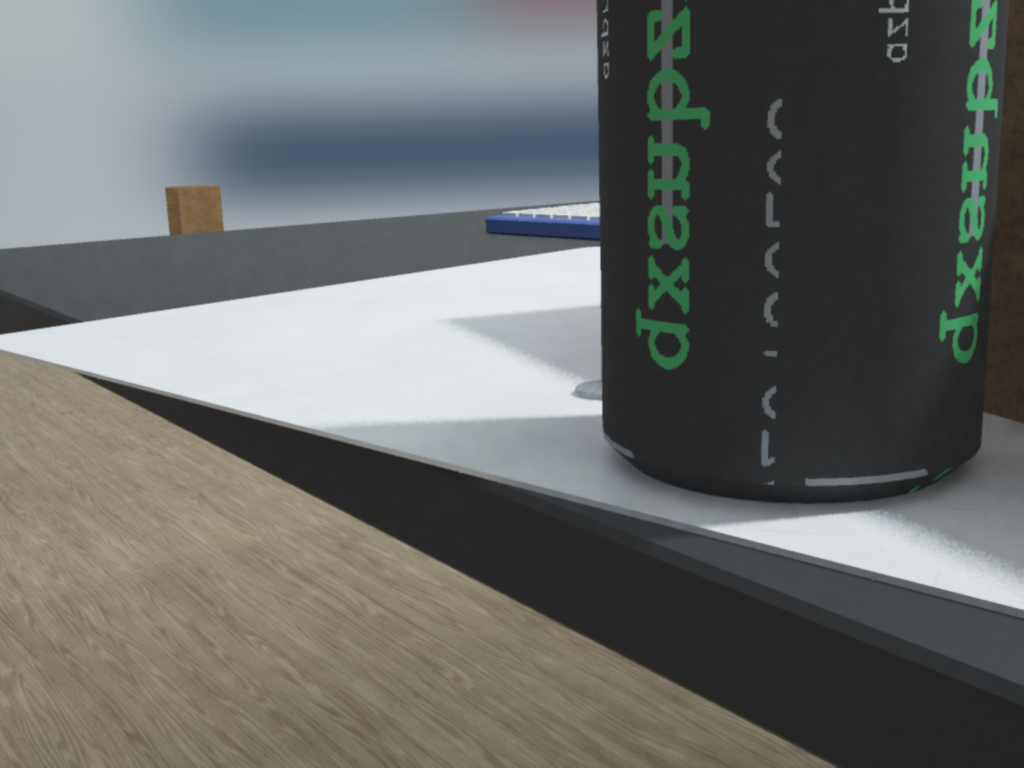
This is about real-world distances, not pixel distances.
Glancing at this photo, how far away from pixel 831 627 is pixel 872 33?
0.112 metres

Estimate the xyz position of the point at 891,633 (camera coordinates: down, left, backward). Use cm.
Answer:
(4.1, -6.2, -18.4)

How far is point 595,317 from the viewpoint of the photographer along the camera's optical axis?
0.488m

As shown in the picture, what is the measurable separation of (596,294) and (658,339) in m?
0.312

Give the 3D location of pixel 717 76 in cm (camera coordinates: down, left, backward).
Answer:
(-6.1, -4.1, -22.4)

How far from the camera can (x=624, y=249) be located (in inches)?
9.87

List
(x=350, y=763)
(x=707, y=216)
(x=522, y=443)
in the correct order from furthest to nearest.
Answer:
(x=350, y=763) → (x=522, y=443) → (x=707, y=216)

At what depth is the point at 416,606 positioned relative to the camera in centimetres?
185.7

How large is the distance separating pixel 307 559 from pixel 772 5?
195.0 centimetres

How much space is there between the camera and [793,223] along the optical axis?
8.83 inches

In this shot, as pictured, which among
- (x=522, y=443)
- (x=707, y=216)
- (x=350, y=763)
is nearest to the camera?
(x=707, y=216)

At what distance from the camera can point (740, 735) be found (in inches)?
56.54

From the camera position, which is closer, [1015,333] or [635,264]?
[635,264]

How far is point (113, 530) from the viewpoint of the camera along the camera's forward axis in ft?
7.434

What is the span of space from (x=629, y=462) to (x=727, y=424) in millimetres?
38

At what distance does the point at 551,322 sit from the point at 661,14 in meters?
0.254

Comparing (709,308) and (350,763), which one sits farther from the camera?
(350,763)

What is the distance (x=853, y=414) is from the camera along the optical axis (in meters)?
0.232

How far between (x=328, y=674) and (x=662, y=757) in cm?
51.2

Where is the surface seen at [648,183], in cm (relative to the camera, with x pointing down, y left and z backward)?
(-4.3, -2.9, -24.0)

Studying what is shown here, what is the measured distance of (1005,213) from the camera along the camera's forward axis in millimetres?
298

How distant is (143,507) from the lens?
7.882 feet
